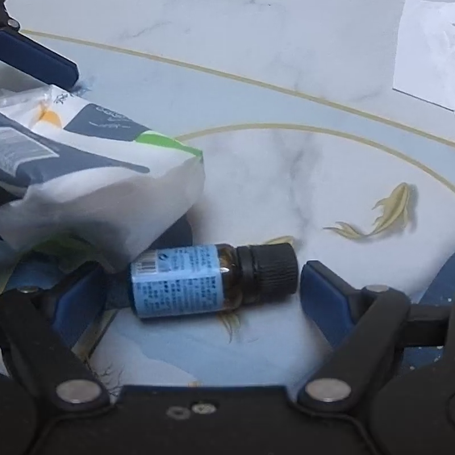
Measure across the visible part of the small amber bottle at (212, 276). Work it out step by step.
Real span ≈ 2.4 cm
Endpoints: (210, 245), (216, 311)
Span in pixels = √((216 - 210)² + (311 - 245)²) = 66 px
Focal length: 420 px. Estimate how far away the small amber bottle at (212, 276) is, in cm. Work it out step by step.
Depth = focal length × real span / span in pixels = 420 × 2.4 / 66 = 15.3 cm
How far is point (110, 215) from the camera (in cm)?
12.3
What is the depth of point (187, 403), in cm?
5.4
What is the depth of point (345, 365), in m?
0.06
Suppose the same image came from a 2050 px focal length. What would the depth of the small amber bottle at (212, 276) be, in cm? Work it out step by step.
Depth = focal length × real span / span in pixels = 2050 × 2.4 / 66 = 74.5 cm
